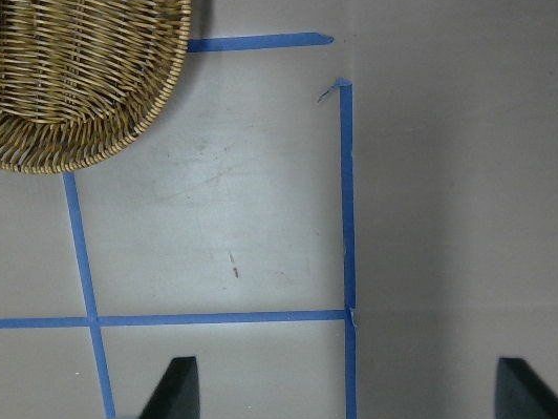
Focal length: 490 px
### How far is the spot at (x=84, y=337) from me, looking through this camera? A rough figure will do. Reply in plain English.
The spot at (x=84, y=337) appears at a camera distance of 0.46 meters.

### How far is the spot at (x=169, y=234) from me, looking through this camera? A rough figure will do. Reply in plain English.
The spot at (x=169, y=234) appears at a camera distance of 0.43 meters.

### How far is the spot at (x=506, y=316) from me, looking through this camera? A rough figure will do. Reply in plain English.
The spot at (x=506, y=316) appears at a camera distance of 0.43 meters.

